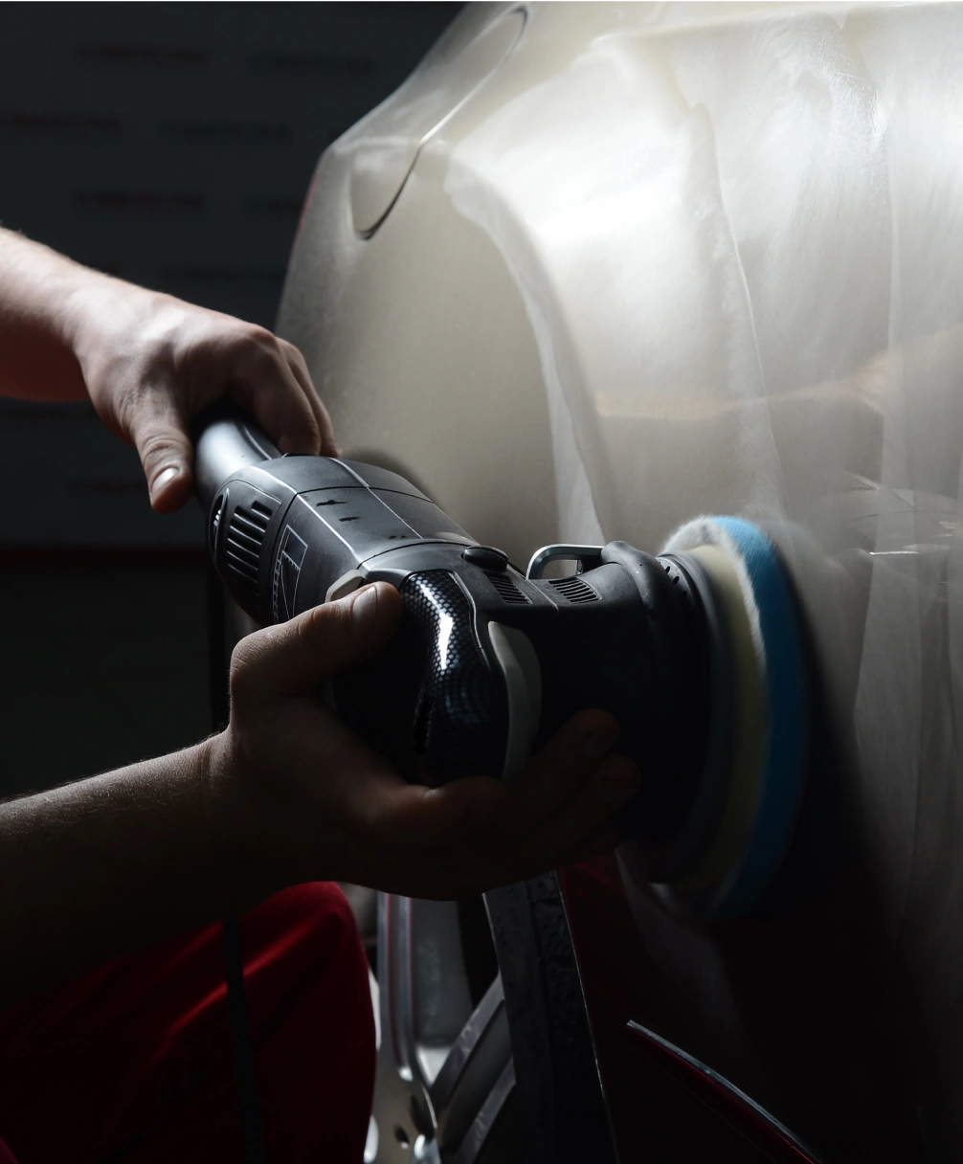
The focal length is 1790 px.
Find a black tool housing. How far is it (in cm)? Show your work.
Pixel: (456, 617)
Edges: (200, 488), (704, 743)
Size in pixels = sqrt((704 - 200)^2 + (743 - 488)^2) = 565 px
Real size: about 23.5 cm
Distance = focal length * real size / size in pixels = 1790 * 23.5 / 565 = 74.5 cm
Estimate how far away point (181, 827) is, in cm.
81.9
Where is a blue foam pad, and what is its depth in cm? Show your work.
Pixel: (781, 720)
Edges: (743, 911), (768, 538)
Size in pixels = sqrt((768 - 743)^2 + (911 - 538)^2) = 374 px
Real size: about 15.2 cm
Distance = focal length * real size / size in pixels = 1790 * 15.2 / 374 = 72.7 cm
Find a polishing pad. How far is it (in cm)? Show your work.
Pixel: (751, 724)
Edges: (741, 912), (748, 522)
Size in pixels = sqrt((748 - 741)^2 + (912 - 522)^2) = 390 px
Real size: about 16.1 cm
Distance = focal length * real size / size in pixels = 1790 * 16.1 / 390 = 73.9 cm
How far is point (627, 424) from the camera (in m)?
0.821
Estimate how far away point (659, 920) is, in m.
0.821
